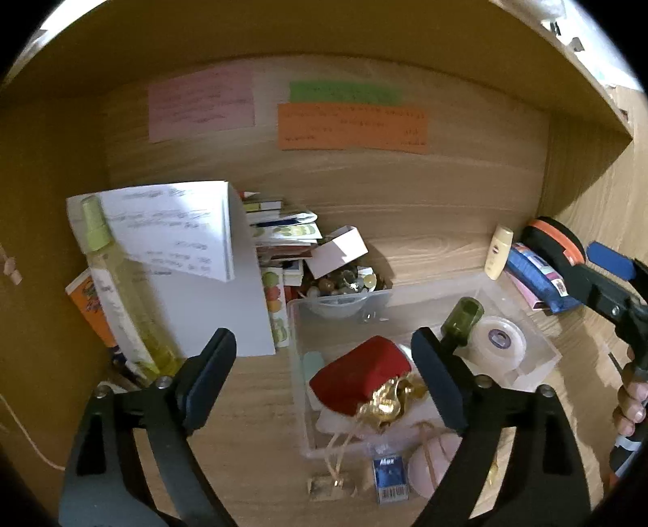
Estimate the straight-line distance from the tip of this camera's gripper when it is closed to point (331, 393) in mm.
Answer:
74

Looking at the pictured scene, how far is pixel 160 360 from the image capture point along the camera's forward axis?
22.0 centimetres

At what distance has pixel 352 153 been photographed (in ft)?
1.006

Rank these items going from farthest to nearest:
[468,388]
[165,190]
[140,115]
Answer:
[140,115]
[165,190]
[468,388]

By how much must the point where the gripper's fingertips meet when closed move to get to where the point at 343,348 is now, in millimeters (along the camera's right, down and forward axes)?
(24, 69, 161)

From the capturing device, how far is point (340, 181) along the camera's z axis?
0.324 m

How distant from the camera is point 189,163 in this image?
0.274m

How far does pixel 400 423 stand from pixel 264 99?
35.3 centimetres

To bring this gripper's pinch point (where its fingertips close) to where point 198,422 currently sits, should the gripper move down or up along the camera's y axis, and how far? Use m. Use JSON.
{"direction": "down", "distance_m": 0.018}

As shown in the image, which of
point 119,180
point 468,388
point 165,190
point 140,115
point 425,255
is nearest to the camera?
point 468,388

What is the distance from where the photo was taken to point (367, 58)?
238 millimetres

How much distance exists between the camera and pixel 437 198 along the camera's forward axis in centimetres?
35.6

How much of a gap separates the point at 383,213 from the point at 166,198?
0.291 metres

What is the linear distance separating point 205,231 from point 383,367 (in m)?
0.157

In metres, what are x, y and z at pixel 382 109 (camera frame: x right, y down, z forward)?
(0.077, -0.202, 0.280)

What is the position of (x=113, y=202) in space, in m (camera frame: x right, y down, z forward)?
(-0.172, -0.049, 0.145)

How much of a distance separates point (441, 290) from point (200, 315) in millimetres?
284

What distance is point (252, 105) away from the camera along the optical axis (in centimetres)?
25.4

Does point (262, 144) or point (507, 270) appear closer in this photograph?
point (262, 144)

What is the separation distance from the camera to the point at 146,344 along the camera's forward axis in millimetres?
200

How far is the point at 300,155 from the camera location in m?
0.298

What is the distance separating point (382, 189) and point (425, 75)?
188 mm

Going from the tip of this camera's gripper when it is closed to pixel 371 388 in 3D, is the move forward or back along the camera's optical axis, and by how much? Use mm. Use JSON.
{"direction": "forward", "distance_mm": 21}

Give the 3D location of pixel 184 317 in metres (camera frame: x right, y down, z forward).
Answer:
(-0.156, 0.061, 0.241)

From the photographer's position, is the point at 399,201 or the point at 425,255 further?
the point at 425,255

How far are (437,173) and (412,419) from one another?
0.332m
